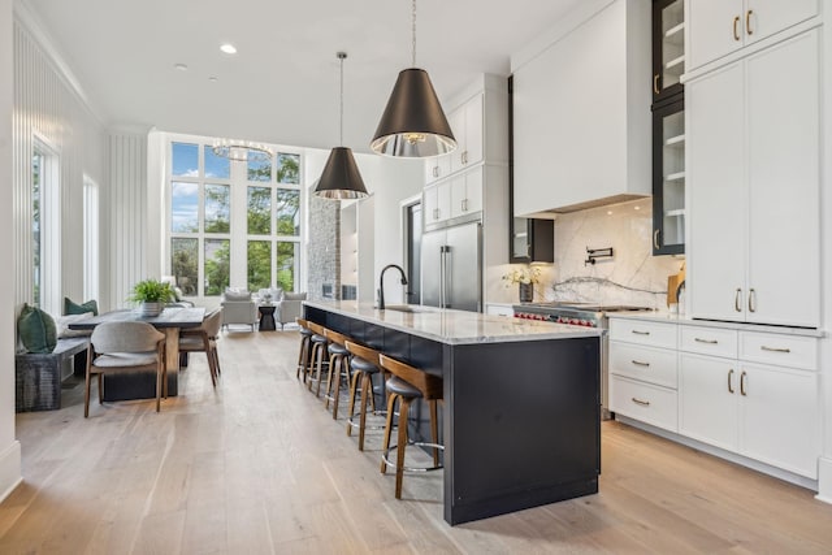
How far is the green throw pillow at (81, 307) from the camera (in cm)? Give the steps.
Endpoints: (63, 306), (97, 306)
True size ≈ 37.4 cm
Apparent size = 97 − 63 = 34 px
Focal length ≈ 500 px
Distance = focal length × true size ÷ apparent size = 500 × 37.4 ÷ 34 = 550.0 cm
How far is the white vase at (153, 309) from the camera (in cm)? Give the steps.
Endpoints: (139, 307), (164, 307)
True size ≈ 25.1 cm
Apparent size = 164 − 139 = 25 px
Distance = focal length × true size ÷ apparent size = 500 × 25.1 ÷ 25 = 502.0 cm
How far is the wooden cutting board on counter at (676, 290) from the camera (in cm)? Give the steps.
Endpoints: (681, 264), (676, 312)
True size ≈ 34.7 cm
Apparent size = √((681 − 676)² + (312 − 264)²) = 48 px
Distance = focal length × true size ÷ apparent size = 500 × 34.7 ÷ 48 = 361.5 cm
